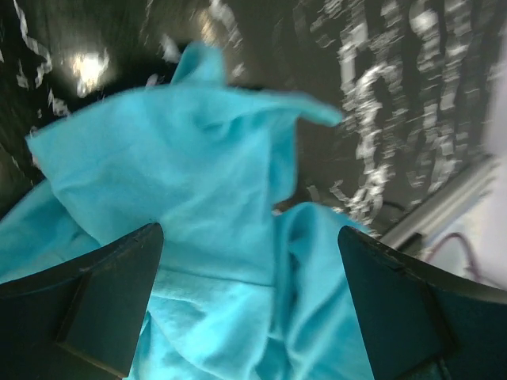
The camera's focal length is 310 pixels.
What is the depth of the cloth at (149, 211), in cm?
16.1
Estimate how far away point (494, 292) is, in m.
0.07
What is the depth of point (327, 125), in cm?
26.4
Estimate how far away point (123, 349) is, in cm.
10.8
